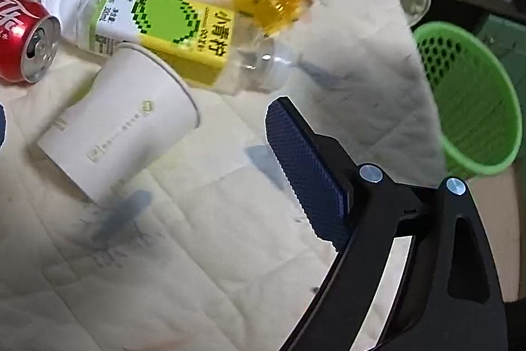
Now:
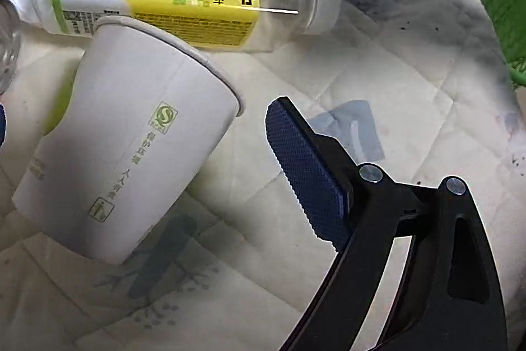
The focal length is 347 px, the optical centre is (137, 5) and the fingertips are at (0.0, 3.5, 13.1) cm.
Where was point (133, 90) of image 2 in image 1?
[131, 88]
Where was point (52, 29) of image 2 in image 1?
[83, 46]
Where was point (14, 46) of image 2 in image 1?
[52, 52]
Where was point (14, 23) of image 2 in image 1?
[56, 36]
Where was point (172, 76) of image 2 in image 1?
[158, 86]
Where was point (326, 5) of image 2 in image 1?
[281, 69]
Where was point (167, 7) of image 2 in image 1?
[165, 46]
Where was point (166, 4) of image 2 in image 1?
[164, 44]
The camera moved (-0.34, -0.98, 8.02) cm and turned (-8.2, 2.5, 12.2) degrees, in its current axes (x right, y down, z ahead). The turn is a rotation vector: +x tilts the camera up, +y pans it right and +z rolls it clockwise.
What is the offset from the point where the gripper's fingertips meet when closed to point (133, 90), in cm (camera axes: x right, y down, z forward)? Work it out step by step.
Match in image 1: (131, 88)
Lens distortion: small
Corrected for the turn = (131, 88) rotated by (8.2, -2.5, -12.2) degrees = (128, 38)
Disparity in y = 38 − 90 = -52 px
Pixels from centre = 38 − 5 = 33 px
Depth = (focal length × move down − pixels from centre × move ahead) / disparity = (347 × (-0.98) − 33 × 8.02) / (-52) = (-340.06 − 264.66) / (-52) = -604.72 / (-52) = 11.6 cm
Right of the camera = (x − centre x) × depth / focal length = (133 − 137) × 11.6 / 347 = -0.1 cm
Down from the camera = (y − centre y) × depth / focal length = (90 − 5) × 11.6 / 347 = 2.8 cm
Offset = (right, down, depth) − fingertips = (-0.1, 2.8, 11.6) − (0.0, 3.5, 13.1) = (-0.1, -0.7, -1.5) cm
Between the fingers? yes
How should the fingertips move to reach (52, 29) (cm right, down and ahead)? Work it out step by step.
Match in image 1: (83, 46)
Lens distortion: small
Corrected for the turn = (83, 46) rotated by (8.2, -2.5, -12.2) degrees = (73, 9)
Disparity in x = 73 − 52 = 21 px
Pixels from centre = 73 − 137 = -64 px
Depth = (focal length × move right − pixels from centre × move ahead) / disparity = (347 × (-0.34) − (-64) × 8.02) / 21 = (-117.98 − (-513.28)) / 21 = 395.3 / 21 = 18.8 cm
Right of the camera = (x − centre x) × depth / focal length = (52 − 137) × 18.8 / 347 = -4.6 cm
Down from the camera = (y − centre y) × depth / focal length = (29 − 5) × 18.8 / 347 = 1.3 cm
Offset = (right, down, depth) − fingertips = (-4.6, 1.3, 18.8) − (0.0, 3.5, 13.1) = (-4.6, -2.2, 5.7) cm
Between the fingers? no
